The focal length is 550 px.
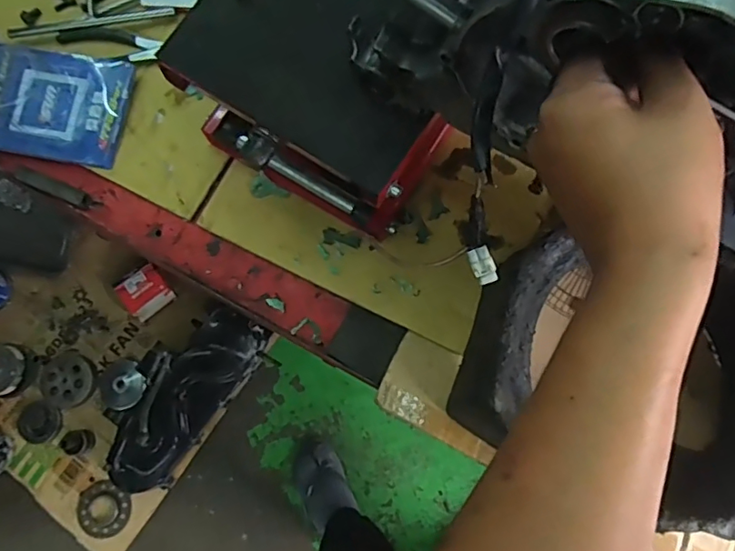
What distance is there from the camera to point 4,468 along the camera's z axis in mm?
1247

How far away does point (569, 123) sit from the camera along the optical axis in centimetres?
25.6

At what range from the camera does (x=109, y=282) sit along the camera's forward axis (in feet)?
4.409

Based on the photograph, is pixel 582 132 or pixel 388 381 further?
pixel 388 381

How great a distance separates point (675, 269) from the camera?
0.761 feet

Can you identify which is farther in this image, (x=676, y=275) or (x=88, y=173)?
(x=88, y=173)

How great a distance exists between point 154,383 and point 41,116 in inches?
26.12

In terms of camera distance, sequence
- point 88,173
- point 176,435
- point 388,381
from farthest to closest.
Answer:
point 176,435 → point 88,173 → point 388,381

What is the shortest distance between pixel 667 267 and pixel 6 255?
1452mm

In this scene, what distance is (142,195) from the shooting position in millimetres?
615

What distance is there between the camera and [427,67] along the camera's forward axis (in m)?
0.390

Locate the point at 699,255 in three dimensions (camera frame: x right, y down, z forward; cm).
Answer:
(13.9, -0.8, 23.2)

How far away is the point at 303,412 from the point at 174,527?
0.372 m

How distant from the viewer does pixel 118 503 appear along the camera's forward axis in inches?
47.53

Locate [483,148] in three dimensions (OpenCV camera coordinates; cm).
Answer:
(6.5, -7.1, 31.0)

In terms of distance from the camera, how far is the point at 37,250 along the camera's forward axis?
1315 mm

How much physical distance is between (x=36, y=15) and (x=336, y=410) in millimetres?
907

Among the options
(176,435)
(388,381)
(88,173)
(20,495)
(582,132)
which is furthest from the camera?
(20,495)

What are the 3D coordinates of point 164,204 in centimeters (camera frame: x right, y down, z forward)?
(-22.8, -8.0, 61.3)

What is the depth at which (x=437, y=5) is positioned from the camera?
1.162 feet

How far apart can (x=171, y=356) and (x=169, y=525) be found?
1.224ft

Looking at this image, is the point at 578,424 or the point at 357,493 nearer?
the point at 578,424

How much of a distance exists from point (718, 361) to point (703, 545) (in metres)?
0.175
